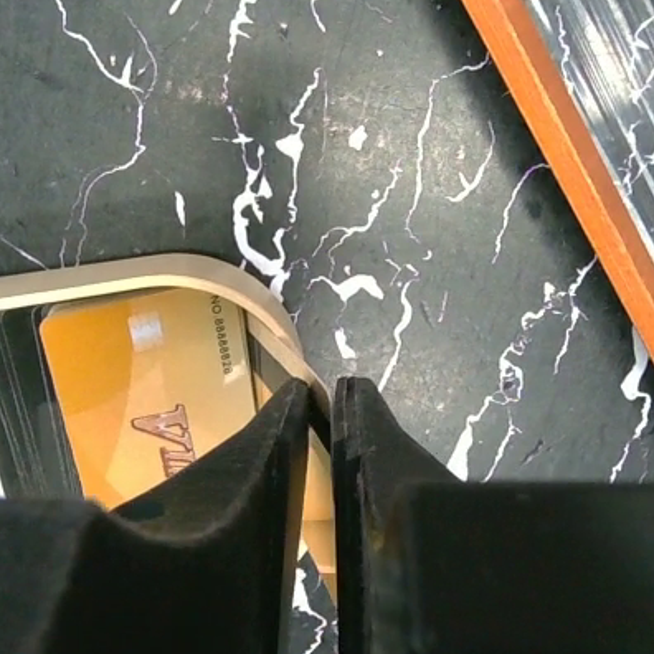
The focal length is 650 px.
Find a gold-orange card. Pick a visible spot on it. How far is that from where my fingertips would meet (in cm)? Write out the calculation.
Where the fingertips would meet: at (322, 388), depth ≈ 14.9 cm
Gold-orange card: at (149, 367), depth ≈ 18.5 cm
Forward = object depth - fingertip depth = 18.5 - 14.9 = 3.6 cm
Right of the fingertips ≈ -5.1 cm
Down from the fingertips ≈ -0.2 cm
Total distance = sqrt(forward^2 + right^2 + down^2) = sqrt(3.6^2 + (-5.1)^2 + (-0.2)^2) = 6.2 cm
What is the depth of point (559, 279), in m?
0.226
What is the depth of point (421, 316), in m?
0.223
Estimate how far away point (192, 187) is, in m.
0.201
